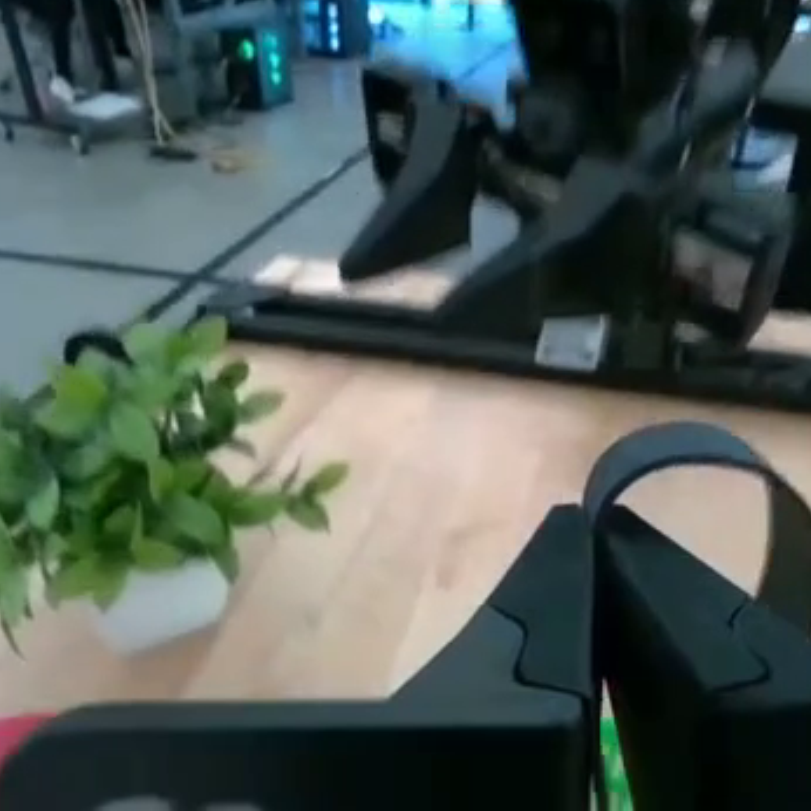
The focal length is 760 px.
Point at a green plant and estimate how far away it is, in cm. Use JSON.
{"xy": [92, 498], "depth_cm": 29.5}
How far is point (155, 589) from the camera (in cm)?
35.3
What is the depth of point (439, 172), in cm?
26.6
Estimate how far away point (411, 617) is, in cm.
40.7
